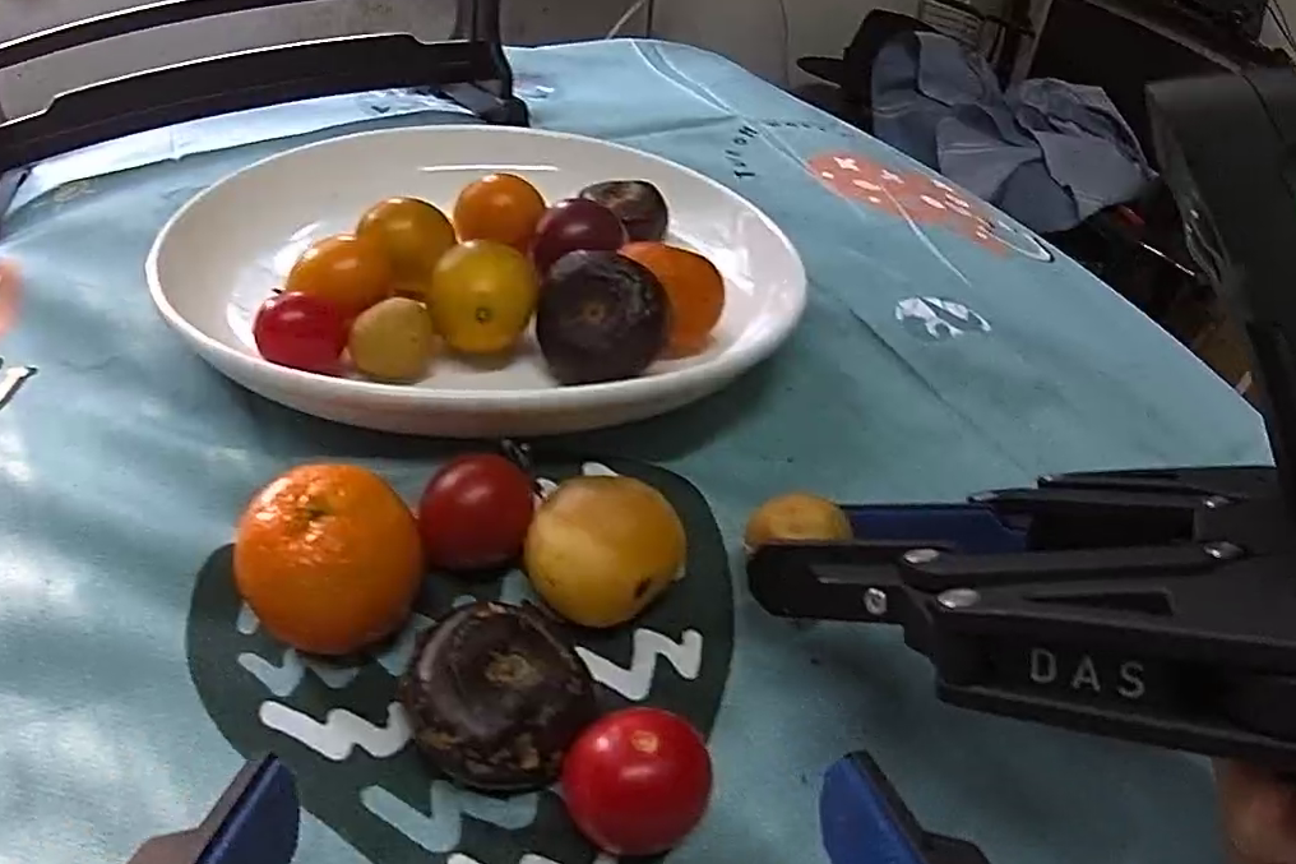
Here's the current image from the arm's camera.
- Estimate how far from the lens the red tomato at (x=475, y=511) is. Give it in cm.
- ~19.5 cm
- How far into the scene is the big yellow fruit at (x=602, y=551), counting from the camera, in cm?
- ~18.3 cm
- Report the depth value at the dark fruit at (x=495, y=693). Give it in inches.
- ~6.4 in
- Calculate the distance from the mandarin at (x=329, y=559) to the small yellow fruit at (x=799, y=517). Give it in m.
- ~0.111 m
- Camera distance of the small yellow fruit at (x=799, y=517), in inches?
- ~7.3 in
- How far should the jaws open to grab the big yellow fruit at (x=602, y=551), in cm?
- ~3.9 cm
